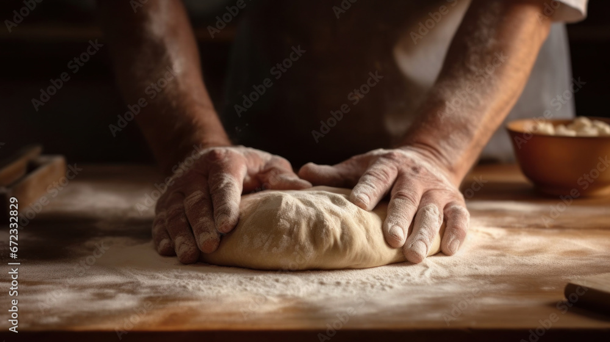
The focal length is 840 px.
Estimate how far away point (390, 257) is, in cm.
88.2
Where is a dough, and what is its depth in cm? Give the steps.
Location: (306, 234)
Edges: (202, 254), (440, 234)
Span in pixels = sqrt((440 - 202)^2 + (254 - 234)^2) = 239 px
Actual span: about 25.0 cm
Distance = focal length * actual span / span in pixels = 840 * 25.0 / 239 = 87.9 cm
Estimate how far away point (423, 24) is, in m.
1.207
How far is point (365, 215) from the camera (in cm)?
90.3
